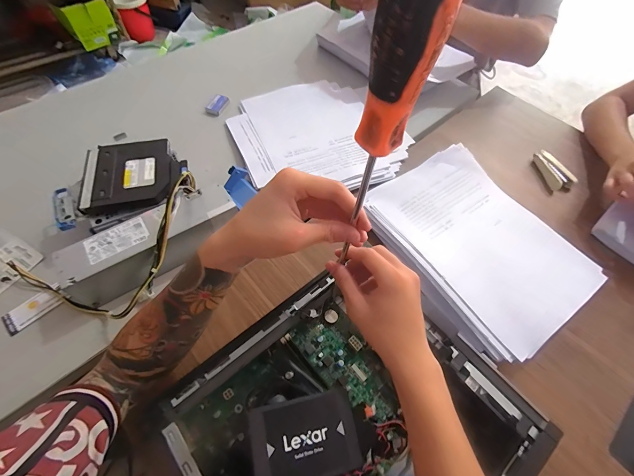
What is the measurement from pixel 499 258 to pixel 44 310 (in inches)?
26.98

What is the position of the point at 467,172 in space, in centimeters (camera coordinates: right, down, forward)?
(26.6, -11.6, 54.1)

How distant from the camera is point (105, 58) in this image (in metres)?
2.18

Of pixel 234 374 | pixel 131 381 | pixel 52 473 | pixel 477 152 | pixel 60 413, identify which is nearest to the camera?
pixel 52 473

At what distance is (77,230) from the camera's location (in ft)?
1.54

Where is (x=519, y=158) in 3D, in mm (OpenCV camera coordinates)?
(431, -169, 651)

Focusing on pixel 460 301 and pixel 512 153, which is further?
pixel 512 153

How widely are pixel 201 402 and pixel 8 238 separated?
43.0cm

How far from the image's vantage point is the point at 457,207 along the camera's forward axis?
0.51m

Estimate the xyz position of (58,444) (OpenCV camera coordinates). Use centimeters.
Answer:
(-22.3, 17.8, 26.3)

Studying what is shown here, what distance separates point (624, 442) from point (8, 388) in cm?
82.9

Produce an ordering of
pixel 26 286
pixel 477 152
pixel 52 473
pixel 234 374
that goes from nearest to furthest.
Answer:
pixel 52 473 → pixel 234 374 → pixel 26 286 → pixel 477 152

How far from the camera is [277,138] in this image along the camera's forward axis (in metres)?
0.62

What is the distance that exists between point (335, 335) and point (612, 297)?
0.47m

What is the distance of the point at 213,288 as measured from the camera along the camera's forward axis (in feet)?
1.00

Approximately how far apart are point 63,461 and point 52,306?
27.6 cm

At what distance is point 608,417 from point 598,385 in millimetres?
37

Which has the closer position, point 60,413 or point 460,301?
point 60,413

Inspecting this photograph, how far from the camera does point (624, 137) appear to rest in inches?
23.60

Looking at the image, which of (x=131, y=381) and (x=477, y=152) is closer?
(x=131, y=381)

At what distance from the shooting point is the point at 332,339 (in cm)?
43.0

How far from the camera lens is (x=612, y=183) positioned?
0.54 metres

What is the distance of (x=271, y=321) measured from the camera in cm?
36.3
